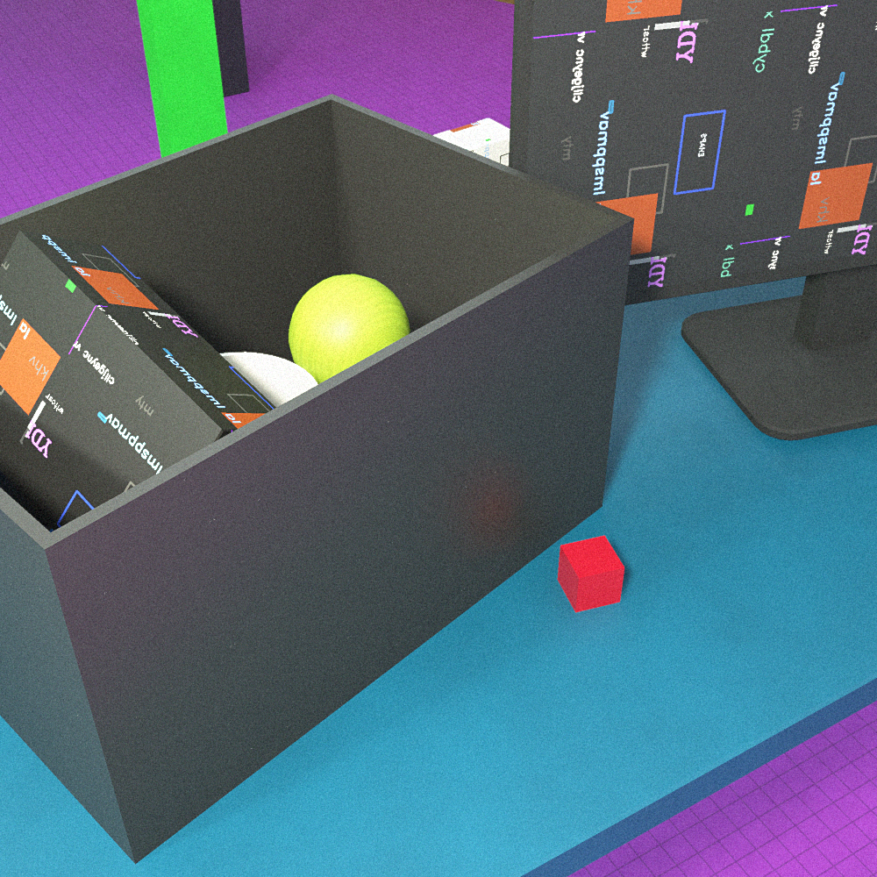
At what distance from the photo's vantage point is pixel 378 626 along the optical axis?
2.192 feet

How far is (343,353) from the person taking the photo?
2.135ft

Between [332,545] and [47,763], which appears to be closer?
[332,545]

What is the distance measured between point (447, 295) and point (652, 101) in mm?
185

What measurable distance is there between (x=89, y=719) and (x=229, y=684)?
0.08 meters

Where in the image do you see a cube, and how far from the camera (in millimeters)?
(590, 573), 718 millimeters

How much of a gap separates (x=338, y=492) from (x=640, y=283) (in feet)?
1.14

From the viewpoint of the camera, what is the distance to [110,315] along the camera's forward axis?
0.56 metres

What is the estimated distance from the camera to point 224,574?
54.9 cm

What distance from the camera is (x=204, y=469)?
20.02 inches

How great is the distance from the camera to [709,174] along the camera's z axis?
2.624ft

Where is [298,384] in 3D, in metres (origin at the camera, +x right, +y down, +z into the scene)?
(-0.080, -0.031, 0.674)

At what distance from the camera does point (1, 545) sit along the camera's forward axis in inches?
19.91

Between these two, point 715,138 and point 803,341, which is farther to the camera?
point 803,341

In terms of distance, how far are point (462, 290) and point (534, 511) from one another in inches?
6.45

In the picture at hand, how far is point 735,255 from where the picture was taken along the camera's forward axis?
84.9cm

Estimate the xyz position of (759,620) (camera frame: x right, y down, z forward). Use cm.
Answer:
(19.8, 11.2, 72.9)

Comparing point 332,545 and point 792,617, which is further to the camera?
point 792,617
